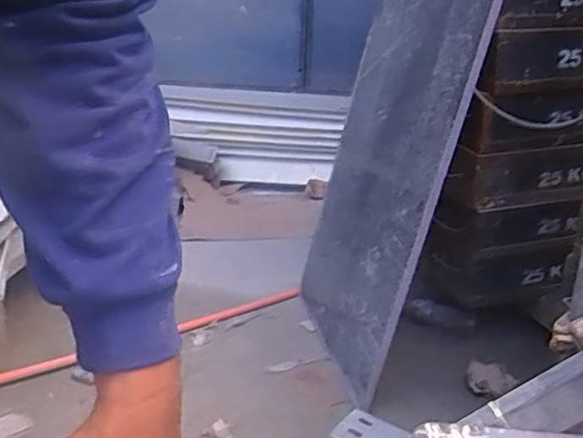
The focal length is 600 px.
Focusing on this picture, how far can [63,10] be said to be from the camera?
331mm

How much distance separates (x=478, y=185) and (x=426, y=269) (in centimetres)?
32.9

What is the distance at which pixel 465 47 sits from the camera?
1.082m

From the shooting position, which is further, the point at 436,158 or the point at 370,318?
the point at 370,318

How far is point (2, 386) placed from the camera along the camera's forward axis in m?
1.346

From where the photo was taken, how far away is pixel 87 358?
14.48 inches

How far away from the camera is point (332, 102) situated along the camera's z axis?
8.559 feet

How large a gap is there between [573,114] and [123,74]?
1.268 meters

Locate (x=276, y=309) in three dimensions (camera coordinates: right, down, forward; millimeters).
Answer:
(-41, 253, 1711)

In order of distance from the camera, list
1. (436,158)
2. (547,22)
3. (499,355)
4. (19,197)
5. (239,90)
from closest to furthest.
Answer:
(19,197) → (436,158) → (547,22) → (499,355) → (239,90)

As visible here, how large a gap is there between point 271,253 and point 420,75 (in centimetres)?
79.3

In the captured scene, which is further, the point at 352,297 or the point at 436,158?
the point at 352,297

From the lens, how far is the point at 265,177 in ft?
8.493

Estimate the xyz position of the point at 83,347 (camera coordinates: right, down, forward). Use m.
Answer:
(-0.123, 0.076, 0.372)

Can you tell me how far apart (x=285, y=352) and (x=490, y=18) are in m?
0.931

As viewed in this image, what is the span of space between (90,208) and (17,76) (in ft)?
0.266

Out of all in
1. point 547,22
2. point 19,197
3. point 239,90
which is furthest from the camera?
point 239,90

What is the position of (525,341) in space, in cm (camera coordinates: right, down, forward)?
(58.2, 30.6, 147.1)

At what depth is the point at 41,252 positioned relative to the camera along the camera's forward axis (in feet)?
1.169

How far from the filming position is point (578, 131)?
1296mm

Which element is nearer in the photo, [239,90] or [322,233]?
[322,233]

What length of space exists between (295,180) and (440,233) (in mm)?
1100

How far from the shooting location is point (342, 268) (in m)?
1.504
